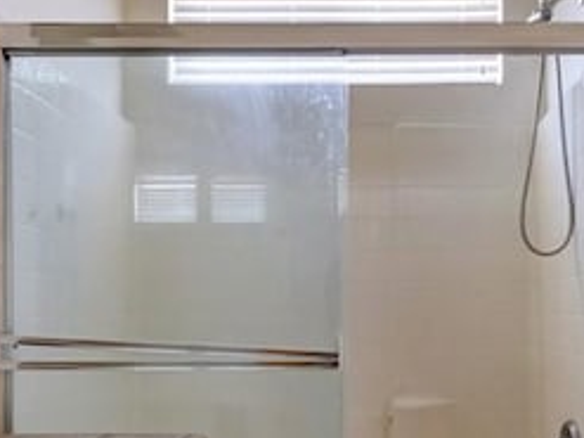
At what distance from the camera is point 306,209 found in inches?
74.5

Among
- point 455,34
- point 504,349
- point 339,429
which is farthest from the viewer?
point 504,349

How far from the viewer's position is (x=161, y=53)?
166 centimetres

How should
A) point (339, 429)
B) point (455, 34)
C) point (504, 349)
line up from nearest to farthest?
point (455, 34), point (339, 429), point (504, 349)

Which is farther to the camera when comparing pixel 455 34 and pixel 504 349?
pixel 504 349

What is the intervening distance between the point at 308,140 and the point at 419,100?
670 mm

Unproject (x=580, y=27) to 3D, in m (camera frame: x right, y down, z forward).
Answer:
(0.62, -0.40, 1.44)

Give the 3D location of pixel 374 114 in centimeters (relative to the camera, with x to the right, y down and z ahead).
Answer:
(30, -35, 242)

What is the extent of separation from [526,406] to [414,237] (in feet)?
2.30

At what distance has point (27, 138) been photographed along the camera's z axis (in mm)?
1729

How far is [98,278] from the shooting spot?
1906 mm

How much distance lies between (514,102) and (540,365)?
0.91 m

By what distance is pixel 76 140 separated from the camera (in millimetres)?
1891

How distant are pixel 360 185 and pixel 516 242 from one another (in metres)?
0.58

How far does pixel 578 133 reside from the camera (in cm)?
178

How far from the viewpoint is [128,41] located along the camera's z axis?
162 centimetres

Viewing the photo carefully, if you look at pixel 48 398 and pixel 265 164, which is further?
pixel 265 164

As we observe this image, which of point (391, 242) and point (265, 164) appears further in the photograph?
point (391, 242)

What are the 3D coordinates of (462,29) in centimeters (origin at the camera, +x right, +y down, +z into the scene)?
(37, -40, 148)

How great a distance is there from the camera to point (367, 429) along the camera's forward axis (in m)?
2.25

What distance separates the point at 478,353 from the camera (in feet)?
7.44

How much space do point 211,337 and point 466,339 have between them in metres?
0.94

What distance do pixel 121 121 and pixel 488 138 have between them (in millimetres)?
1212
